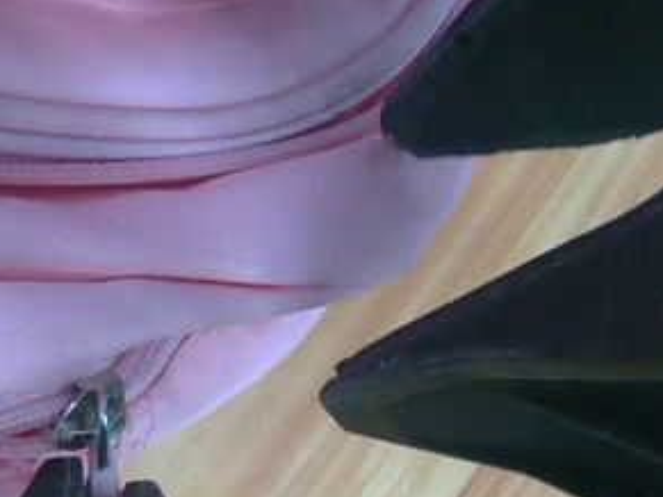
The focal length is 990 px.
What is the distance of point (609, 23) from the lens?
0.471ft

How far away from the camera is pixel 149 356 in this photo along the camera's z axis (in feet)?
0.470

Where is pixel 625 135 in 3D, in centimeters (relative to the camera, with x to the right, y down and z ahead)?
(4.2, -1.6, 16.1)

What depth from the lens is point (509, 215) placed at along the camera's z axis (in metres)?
0.299

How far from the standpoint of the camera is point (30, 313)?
12.3 centimetres

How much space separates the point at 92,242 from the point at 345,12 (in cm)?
6.0

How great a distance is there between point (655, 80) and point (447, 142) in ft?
0.102

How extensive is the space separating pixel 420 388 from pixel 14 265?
0.054 meters

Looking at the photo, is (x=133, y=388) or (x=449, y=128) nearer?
(x=133, y=388)

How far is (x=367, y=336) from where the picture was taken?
0.274m

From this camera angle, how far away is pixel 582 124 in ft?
0.525

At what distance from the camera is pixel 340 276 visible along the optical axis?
15.9 centimetres

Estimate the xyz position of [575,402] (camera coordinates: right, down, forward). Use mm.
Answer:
(26, 17, 117)

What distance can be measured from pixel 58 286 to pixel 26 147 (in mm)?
21

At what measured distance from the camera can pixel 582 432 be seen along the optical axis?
4.71 inches

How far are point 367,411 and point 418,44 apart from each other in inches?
2.83

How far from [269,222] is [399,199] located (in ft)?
0.094

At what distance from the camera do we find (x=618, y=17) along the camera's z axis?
0.468 feet

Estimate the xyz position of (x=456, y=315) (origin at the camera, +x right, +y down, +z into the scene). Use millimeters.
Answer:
(14, 8, 119)
